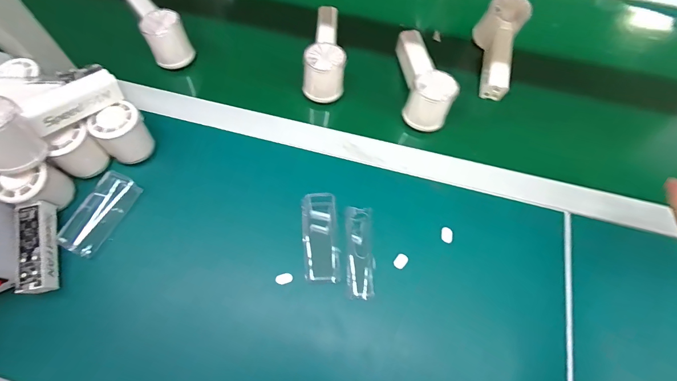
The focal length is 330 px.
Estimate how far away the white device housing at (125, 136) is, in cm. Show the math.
Edge pixels: (108, 106), (137, 163)
Real size ≈ 8.0 cm
Apparent size = sqrt((137 - 108)^2 + (163 - 106)^2) = 64 px
Depth = focal length * real size / apparent size = 330 * 8.0 / 64 = 41.2 cm
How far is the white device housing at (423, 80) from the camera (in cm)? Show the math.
Edge pixels: (416, 30), (426, 132)
Real size ≈ 14.3 cm
Apparent size = sqrt((426 - 416)^2 + (132 - 30)^2) = 102 px
Depth = focal length * real size / apparent size = 330 * 14.3 / 102 = 46.3 cm
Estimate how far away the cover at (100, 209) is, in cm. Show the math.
Edge pixels: (128, 177), (70, 251)
Real size ≈ 11.2 cm
Apparent size = sqrt((128 - 70)^2 + (251 - 177)^2) = 94 px
Depth = focal length * real size / apparent size = 330 * 11.2 / 94 = 39.3 cm
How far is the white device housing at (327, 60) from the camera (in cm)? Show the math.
Edge pixels: (325, 6), (323, 103)
Real size ≈ 14.2 cm
Apparent size = sqrt((325 - 323)^2 + (103 - 6)^2) = 97 px
Depth = focal length * real size / apparent size = 330 * 14.2 / 97 = 48.3 cm
